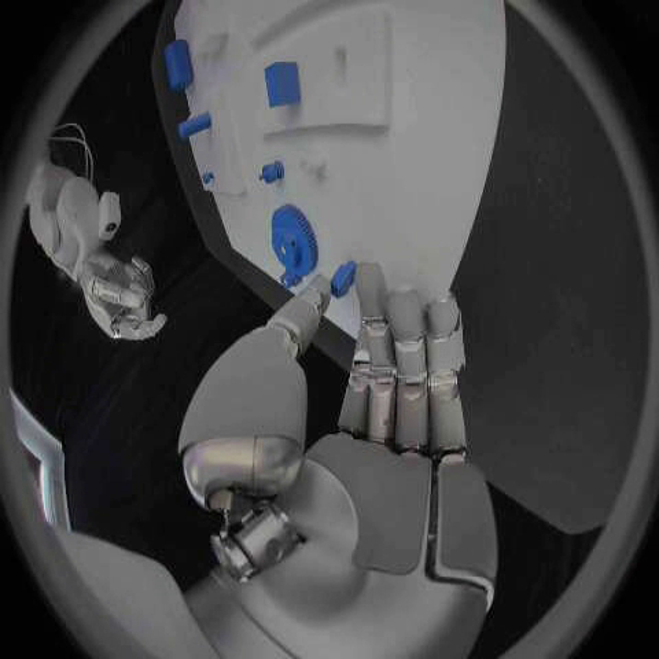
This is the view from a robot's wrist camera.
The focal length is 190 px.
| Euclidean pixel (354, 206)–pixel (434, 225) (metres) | 0.055 |
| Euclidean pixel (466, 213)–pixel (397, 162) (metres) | 0.043 |
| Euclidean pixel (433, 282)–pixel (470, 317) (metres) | 0.039 |
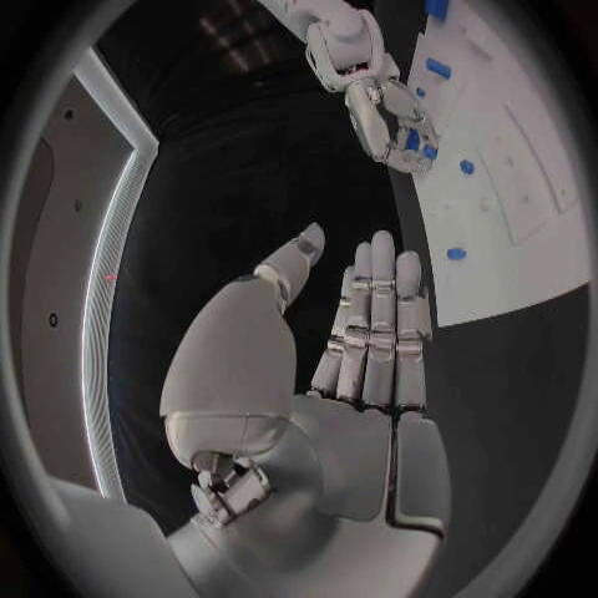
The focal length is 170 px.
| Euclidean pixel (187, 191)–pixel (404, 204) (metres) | 1.090 |
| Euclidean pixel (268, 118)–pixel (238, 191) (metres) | 0.502 |
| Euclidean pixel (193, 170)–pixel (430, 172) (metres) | 1.200 |
